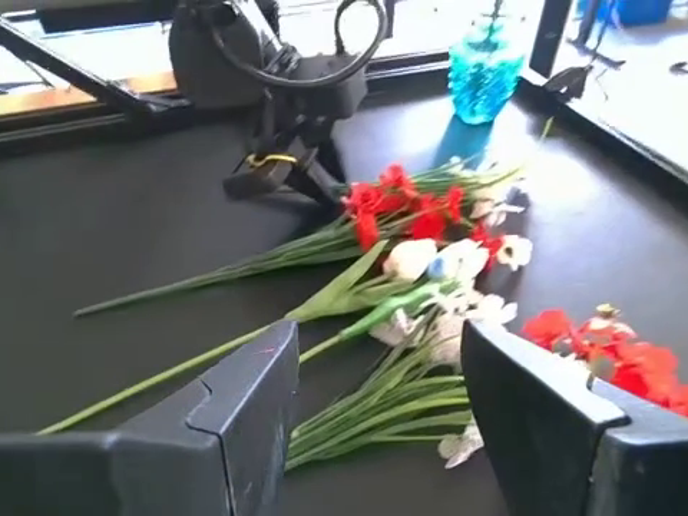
Comparing the green stem at (138, 389) with the white bloom at (412, 255), the object at greater depth is the white bloom.
The estimated width of the white bloom at (412, 255) is 0.030 metres.
